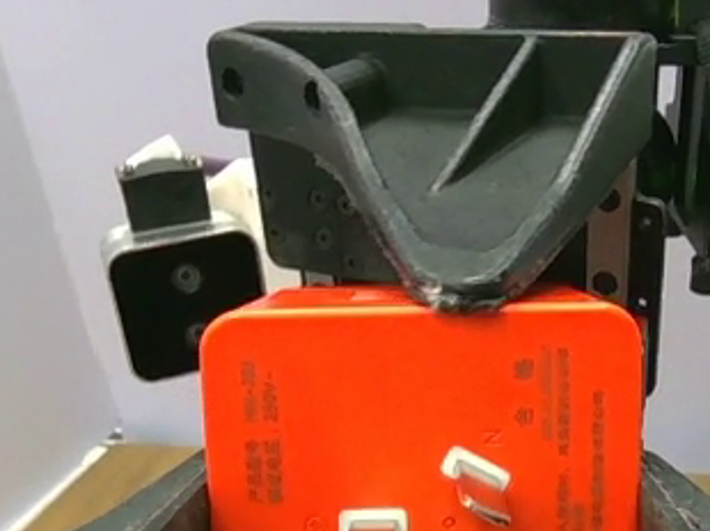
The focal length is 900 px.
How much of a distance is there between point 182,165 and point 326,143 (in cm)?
9.2

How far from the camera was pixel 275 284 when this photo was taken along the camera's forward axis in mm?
273

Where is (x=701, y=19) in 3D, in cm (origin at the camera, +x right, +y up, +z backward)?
(9.8, 6.9, -25.0)

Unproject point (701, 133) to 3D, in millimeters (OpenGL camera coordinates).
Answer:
(102, 39, -258)

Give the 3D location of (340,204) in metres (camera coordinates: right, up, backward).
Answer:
(-0.003, 0.015, -0.228)

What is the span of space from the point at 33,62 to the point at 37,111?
40 mm

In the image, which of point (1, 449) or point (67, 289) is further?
point (67, 289)

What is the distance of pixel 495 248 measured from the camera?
5.05 inches

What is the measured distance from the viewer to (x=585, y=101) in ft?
0.59

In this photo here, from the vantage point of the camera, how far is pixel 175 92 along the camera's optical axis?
2.542 feet

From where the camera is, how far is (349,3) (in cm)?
70.1

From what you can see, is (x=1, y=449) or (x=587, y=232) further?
(x=1, y=449)

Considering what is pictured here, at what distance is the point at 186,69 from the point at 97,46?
78 mm

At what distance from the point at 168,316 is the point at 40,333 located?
0.61m

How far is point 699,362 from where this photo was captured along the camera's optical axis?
69.3 cm

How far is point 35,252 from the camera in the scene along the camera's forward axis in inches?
32.96

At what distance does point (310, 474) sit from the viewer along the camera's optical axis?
0.12 metres

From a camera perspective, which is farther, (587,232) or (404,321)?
(587,232)

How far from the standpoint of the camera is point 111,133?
2.652 feet

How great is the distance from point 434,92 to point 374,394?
3.78 inches

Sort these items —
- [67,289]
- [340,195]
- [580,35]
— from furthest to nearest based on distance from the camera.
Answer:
[67,289], [340,195], [580,35]

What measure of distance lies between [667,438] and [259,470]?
0.67 metres

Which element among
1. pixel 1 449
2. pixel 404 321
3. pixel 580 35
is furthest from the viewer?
pixel 1 449
